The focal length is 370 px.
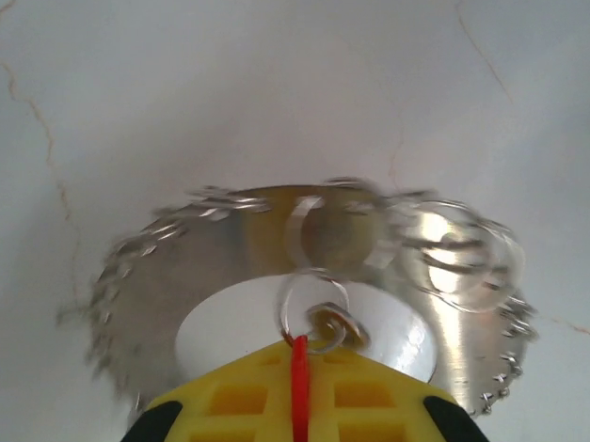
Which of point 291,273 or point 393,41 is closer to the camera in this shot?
point 291,273

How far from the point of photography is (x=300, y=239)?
0.598 feet

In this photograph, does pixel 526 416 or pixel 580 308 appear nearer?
pixel 526 416

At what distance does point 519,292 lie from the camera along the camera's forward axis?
0.692 ft

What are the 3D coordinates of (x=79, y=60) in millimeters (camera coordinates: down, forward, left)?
(-80, 183, 107)

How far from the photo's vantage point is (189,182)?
0.600 ft

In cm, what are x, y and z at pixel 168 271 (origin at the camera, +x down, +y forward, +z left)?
(2.3, 17.2, 5.9)

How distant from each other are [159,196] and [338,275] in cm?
9.4

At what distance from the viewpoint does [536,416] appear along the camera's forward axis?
19.8 centimetres

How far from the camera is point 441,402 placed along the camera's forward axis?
6.2 cm

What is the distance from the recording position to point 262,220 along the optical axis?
0.602 feet

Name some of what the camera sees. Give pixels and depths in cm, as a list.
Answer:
- red key (299, 381): 6.4 cm

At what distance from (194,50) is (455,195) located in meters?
0.17

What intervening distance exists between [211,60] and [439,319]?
0.588 feet

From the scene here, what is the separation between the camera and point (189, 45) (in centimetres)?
19.7

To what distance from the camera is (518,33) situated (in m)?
0.25

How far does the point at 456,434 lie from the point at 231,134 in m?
0.17
